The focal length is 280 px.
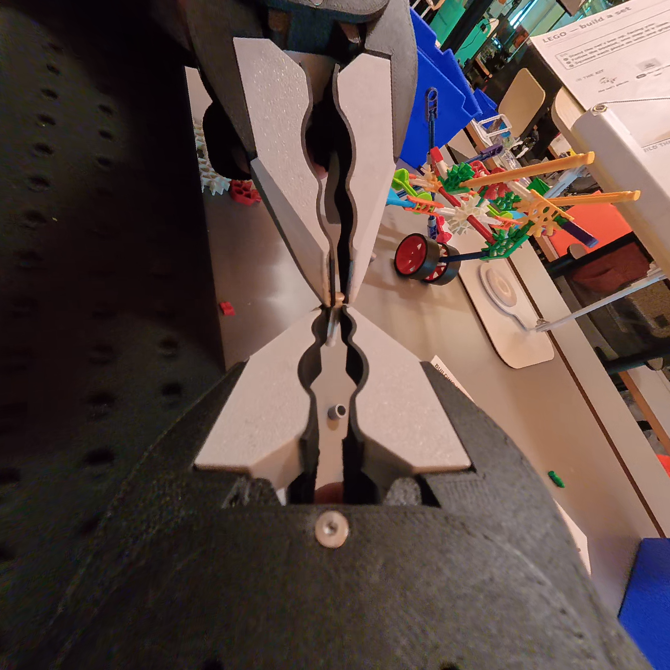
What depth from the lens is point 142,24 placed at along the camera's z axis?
207 millimetres

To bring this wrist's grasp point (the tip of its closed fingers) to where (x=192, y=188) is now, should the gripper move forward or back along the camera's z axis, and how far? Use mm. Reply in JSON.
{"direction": "forward", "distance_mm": 27}

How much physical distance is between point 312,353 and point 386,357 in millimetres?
26

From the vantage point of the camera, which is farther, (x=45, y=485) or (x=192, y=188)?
(x=192, y=188)

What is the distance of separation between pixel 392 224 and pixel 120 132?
255mm

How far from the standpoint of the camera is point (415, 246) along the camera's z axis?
28.3 centimetres

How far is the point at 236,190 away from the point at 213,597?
238mm

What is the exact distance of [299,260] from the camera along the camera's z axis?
0.121 m

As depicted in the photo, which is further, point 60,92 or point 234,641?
point 60,92

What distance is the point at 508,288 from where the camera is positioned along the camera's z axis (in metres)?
0.408

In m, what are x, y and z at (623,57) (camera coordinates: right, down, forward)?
(0.317, -0.305, 0.309)

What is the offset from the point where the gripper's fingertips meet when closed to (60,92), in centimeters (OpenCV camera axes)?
(-15.1, -11.9, 0.2)

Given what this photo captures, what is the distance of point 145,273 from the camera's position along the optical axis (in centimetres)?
13.8

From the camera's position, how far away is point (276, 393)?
82mm

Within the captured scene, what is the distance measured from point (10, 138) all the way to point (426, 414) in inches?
8.57

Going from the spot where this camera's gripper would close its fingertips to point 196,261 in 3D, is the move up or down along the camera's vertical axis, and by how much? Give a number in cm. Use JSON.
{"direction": "up", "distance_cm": 2.7}

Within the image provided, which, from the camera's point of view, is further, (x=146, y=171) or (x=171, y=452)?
(x=146, y=171)

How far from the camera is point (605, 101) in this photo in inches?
11.74

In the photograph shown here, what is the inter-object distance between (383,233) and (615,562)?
1.337 ft

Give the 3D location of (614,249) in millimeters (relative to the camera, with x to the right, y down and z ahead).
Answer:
(1026, -314, 1032)

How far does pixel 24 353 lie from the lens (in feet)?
0.340

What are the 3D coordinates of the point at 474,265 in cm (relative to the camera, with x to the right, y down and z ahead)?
(19.9, -9.9, 40.0)

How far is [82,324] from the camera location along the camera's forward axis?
116mm

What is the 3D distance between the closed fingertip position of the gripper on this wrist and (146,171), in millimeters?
136

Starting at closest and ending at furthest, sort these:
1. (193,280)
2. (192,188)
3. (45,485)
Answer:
(45,485)
(193,280)
(192,188)

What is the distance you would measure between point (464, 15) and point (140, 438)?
1.307 metres

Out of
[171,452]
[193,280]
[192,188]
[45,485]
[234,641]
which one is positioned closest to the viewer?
[234,641]
